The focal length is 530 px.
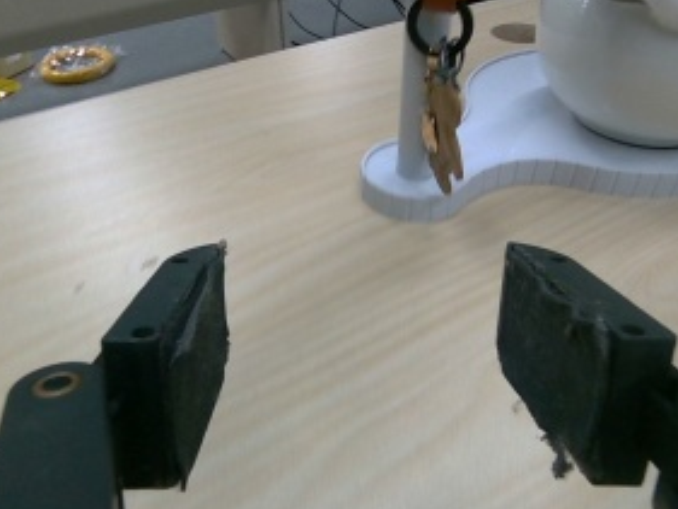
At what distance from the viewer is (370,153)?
0.29 metres

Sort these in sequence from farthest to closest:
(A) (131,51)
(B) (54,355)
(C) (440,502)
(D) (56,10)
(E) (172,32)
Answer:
(E) (172,32) > (A) (131,51) > (D) (56,10) > (B) (54,355) > (C) (440,502)

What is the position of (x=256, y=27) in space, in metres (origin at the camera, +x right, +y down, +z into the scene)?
(-0.287, -0.792, 1.800)

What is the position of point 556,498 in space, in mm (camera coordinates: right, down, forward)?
(67, 76, 166)

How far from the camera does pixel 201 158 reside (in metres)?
0.32

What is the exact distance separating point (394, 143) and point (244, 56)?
183.3cm

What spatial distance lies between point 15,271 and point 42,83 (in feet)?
6.89

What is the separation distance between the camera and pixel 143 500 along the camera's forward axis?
0.17 meters

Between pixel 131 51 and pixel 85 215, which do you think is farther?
pixel 131 51

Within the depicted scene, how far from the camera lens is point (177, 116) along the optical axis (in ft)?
1.19

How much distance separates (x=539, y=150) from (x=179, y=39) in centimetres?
225.4

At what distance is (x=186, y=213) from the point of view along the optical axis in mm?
276

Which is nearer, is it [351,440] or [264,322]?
[351,440]

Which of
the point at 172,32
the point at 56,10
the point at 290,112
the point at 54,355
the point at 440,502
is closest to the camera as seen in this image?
the point at 440,502

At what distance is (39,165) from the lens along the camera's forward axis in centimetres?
31.8

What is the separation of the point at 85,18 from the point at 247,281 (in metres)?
1.52

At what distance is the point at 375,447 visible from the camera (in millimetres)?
178

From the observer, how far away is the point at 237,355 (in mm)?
207

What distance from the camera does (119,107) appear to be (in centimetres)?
37.5

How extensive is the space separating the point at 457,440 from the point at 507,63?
1.013ft

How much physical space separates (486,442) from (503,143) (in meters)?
0.18

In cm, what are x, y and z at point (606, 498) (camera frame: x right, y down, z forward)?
(8.3, 7.6, 16.6)
